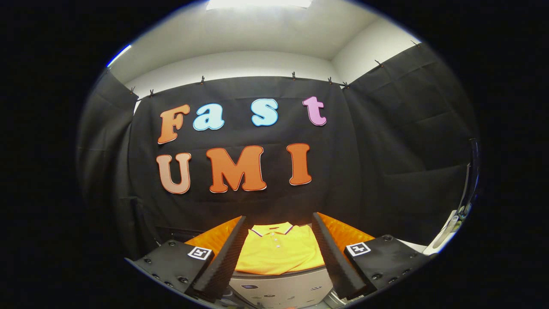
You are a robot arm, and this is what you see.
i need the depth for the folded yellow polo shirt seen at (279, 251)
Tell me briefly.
I'd say 36.6 centimetres.
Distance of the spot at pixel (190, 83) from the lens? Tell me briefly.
Its depth is about 108.1 centimetres.
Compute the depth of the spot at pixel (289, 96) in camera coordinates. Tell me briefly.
The spot at pixel (289, 96) sits about 115.3 centimetres away.
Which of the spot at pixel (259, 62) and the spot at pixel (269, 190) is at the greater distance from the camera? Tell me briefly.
The spot at pixel (259, 62) is the more distant one.
